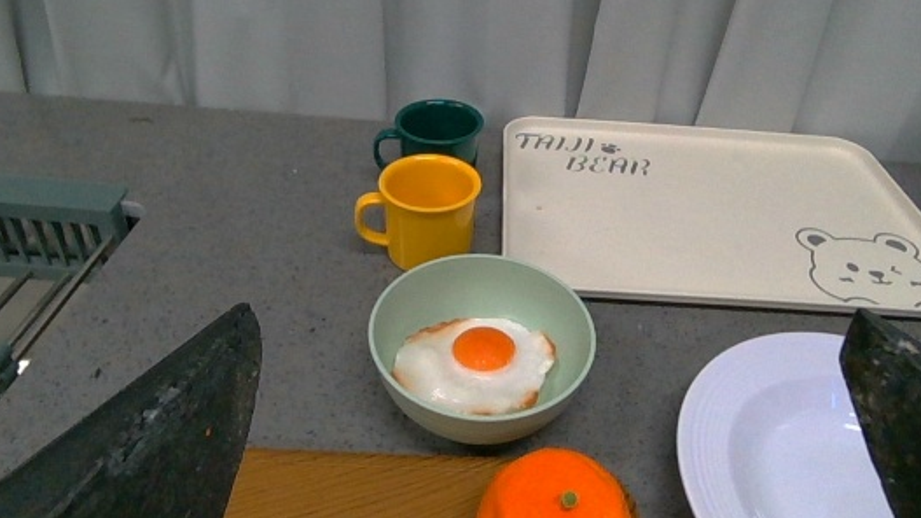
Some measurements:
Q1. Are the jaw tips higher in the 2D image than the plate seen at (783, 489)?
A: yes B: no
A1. A

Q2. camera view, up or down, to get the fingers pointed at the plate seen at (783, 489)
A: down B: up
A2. A

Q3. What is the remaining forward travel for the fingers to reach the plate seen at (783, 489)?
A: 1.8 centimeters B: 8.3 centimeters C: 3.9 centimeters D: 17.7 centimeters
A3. D

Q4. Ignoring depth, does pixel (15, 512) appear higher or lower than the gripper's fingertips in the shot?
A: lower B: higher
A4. A

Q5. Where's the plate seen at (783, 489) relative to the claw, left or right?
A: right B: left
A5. A

